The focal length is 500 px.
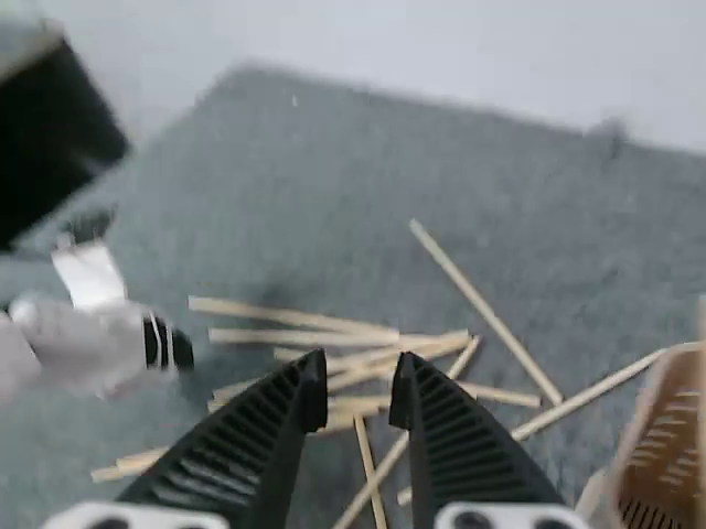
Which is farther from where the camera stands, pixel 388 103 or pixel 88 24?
pixel 88 24

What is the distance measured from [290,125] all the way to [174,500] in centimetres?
53.4

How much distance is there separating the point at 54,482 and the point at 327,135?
15.93 inches

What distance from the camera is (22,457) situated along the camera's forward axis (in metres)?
0.405

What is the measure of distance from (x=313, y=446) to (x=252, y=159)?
33.8 cm

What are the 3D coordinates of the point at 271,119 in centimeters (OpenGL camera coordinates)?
(-9.0, 16.5, -59.0)

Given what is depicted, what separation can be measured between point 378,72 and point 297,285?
306 mm

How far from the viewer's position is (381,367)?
0.358 metres

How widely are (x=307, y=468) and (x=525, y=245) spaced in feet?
0.781

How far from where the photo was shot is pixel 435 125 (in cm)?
51.9

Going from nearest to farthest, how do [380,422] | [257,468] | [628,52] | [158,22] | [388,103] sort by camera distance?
1. [257,468]
2. [380,422]
3. [628,52]
4. [388,103]
5. [158,22]

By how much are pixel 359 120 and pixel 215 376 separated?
31.2 centimetres

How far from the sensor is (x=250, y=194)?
52.9 centimetres

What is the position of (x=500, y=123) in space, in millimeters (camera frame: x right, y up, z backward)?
(149, 133, -493)

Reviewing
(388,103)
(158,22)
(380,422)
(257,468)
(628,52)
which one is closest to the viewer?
(257,468)

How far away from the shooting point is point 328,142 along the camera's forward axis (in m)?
0.544

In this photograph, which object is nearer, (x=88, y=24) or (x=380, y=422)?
(x=380, y=422)

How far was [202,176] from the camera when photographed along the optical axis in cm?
56.5

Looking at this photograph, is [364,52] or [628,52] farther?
[364,52]

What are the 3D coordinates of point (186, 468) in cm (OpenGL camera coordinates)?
(-2.7, -3.6, -8.6)

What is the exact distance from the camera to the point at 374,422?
331mm

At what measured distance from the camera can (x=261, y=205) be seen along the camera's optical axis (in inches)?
20.29

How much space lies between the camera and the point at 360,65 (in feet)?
1.988
